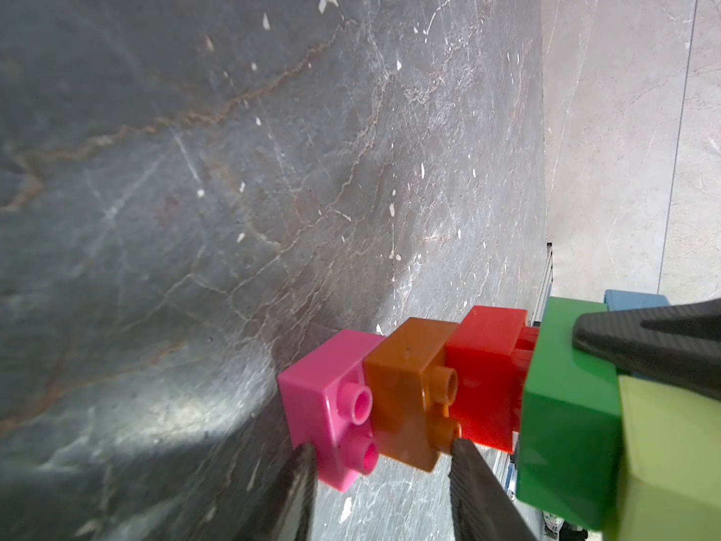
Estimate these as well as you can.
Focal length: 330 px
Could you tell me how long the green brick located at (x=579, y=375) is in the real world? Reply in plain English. It's 5.8 cm long.
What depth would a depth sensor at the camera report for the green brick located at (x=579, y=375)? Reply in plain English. Maybe 7.5 cm.
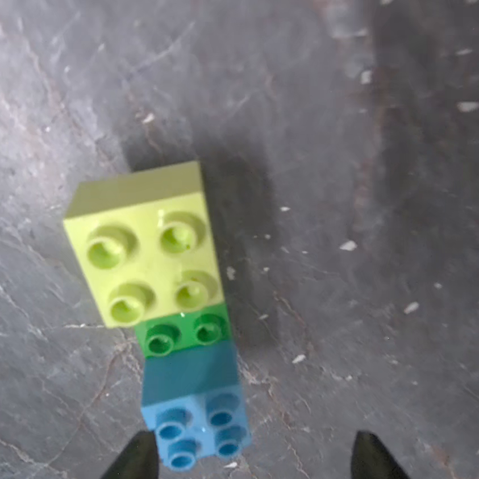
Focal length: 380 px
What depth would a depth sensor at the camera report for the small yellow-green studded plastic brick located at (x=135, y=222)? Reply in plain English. Maybe 8.8 cm.
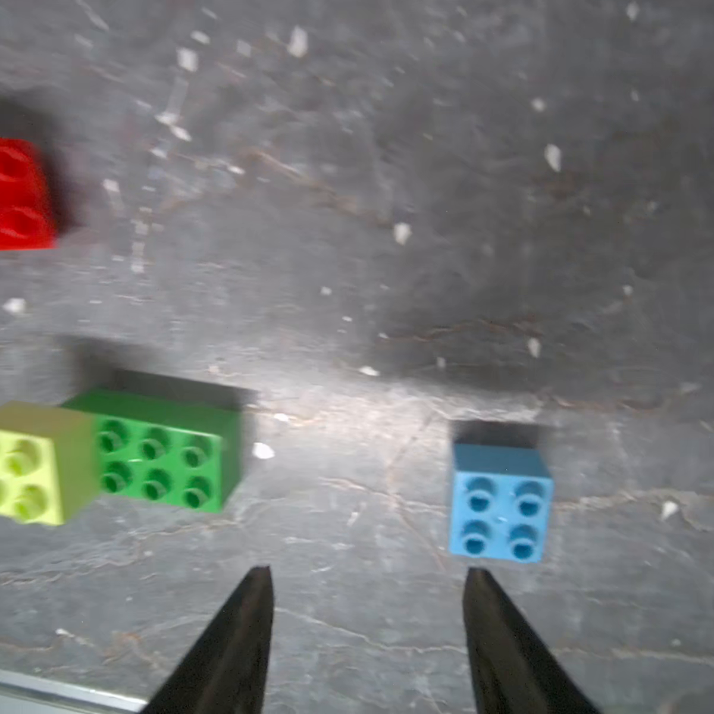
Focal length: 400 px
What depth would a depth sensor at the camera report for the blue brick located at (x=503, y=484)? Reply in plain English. Maybe 13.5 cm.
